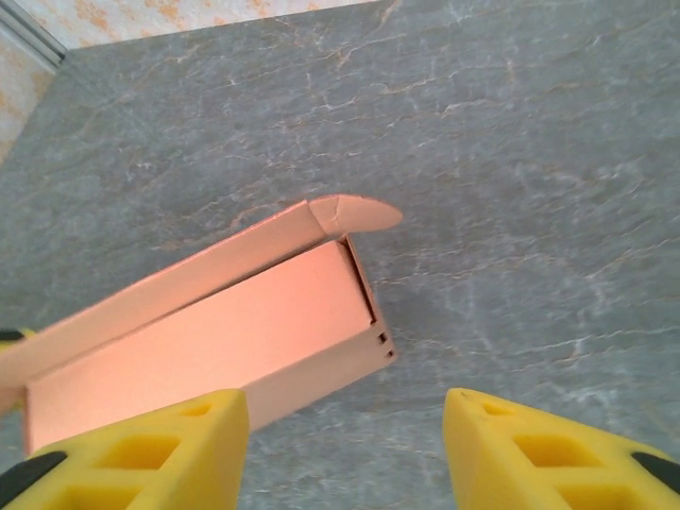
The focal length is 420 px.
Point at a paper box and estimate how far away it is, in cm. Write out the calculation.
Pixel: (270, 313)
Opposite edges: (26, 439), (363, 274)
Apparent size = sqrt((363 - 26)**2 + (439 - 274)**2) = 375 px
Physical size ~ 14.9 cm
Distance from the camera = focal length * physical size / apparent size = 420 * 14.9 / 375 = 16.7 cm
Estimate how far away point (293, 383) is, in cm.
16.8
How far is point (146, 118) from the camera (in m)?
0.51
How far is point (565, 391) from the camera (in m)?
0.25
